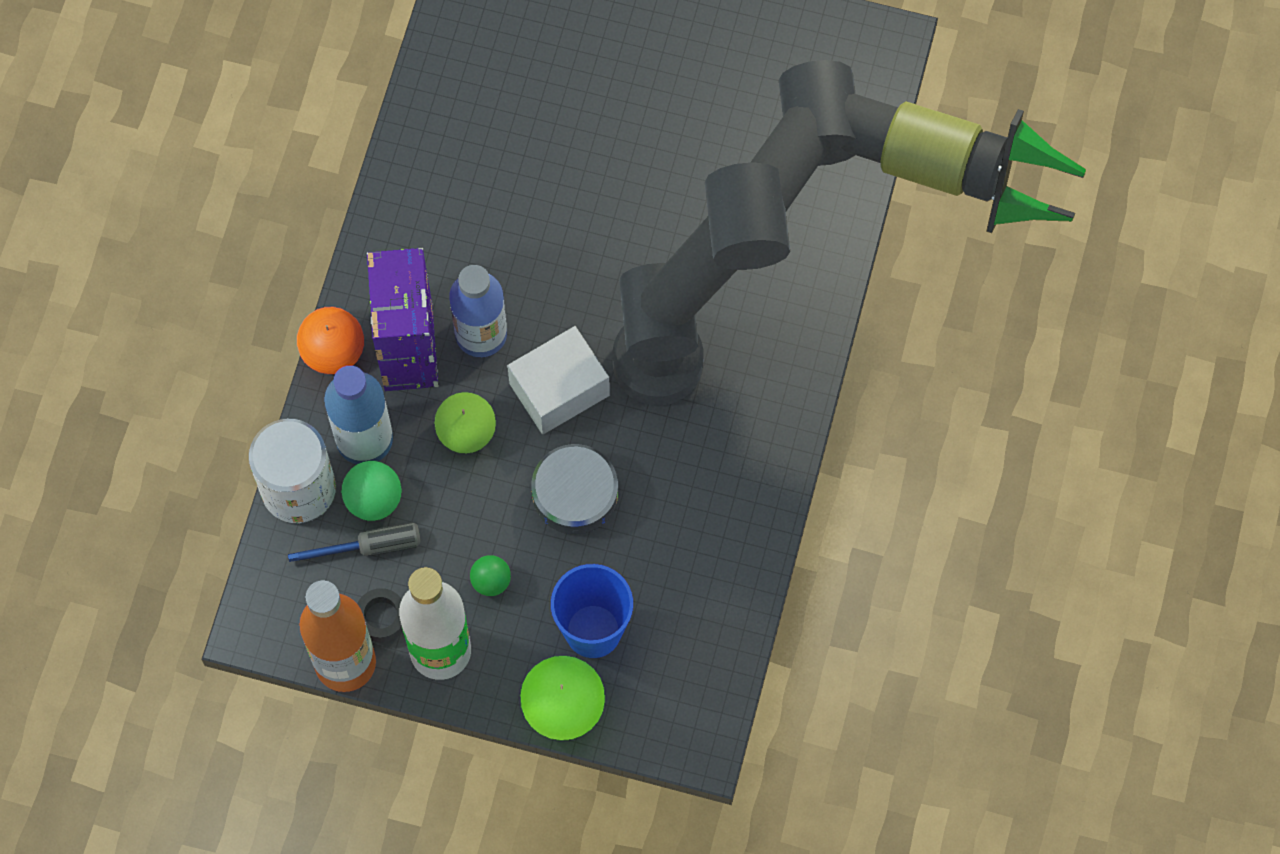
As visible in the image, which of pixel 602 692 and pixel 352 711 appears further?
pixel 352 711

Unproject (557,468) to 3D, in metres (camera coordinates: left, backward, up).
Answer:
(0.081, -3.043, -0.041)

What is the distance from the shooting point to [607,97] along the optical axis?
10.538 ft

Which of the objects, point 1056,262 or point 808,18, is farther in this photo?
point 1056,262

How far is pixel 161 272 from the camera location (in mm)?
4012

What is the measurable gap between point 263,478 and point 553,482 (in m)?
0.29

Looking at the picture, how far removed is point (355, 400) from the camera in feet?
9.66

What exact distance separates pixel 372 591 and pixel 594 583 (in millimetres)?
221

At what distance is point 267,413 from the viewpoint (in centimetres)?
394.9

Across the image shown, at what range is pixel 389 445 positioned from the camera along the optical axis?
10.093ft

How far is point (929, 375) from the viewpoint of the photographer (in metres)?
3.97

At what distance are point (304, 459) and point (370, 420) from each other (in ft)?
0.24

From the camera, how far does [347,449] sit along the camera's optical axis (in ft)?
9.98

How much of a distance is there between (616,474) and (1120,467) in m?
1.08

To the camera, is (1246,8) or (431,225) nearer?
(431,225)

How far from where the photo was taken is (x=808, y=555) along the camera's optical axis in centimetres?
388.8

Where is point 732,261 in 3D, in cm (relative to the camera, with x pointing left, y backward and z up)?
(-8.3, -277.3, 14.8)

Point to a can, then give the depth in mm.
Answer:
(574, 489), 3035 mm
